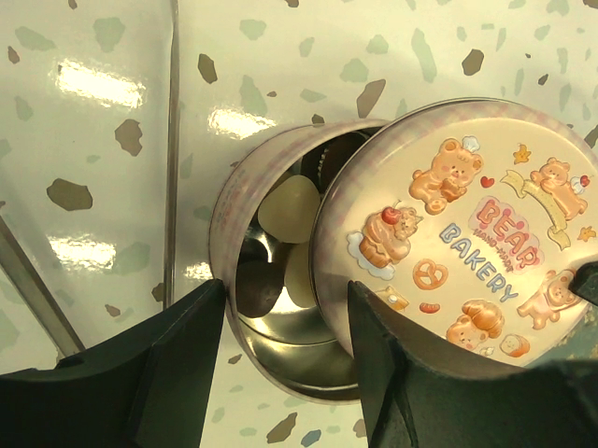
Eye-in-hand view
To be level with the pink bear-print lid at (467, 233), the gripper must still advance 0.6 inches.
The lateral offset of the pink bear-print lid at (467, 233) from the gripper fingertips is 2.9 inches right.
